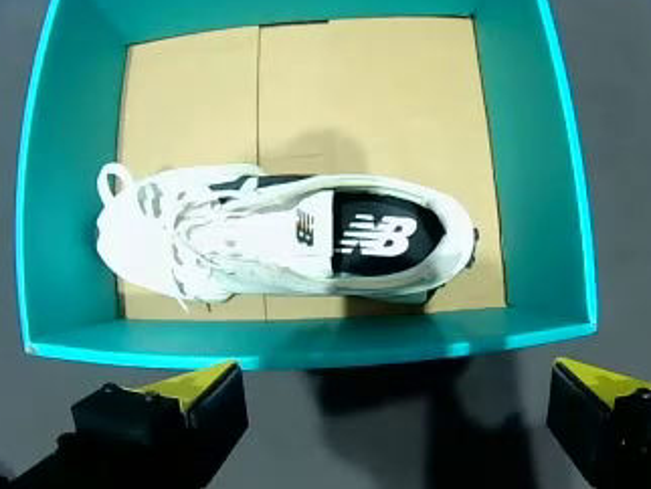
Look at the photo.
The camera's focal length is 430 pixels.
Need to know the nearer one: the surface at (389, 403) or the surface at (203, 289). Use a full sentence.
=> Of the surface at (389, 403) and the surface at (203, 289), the shallower in depth is the surface at (203, 289).
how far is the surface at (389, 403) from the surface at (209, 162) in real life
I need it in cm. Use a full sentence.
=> Measured in 3D, the distance from the surface at (209, 162) to the surface at (389, 403) is 26.4 cm.
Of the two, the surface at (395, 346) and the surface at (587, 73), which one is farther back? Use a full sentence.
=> Of the two, the surface at (395, 346) and the surface at (587, 73), the farther is the surface at (587, 73).
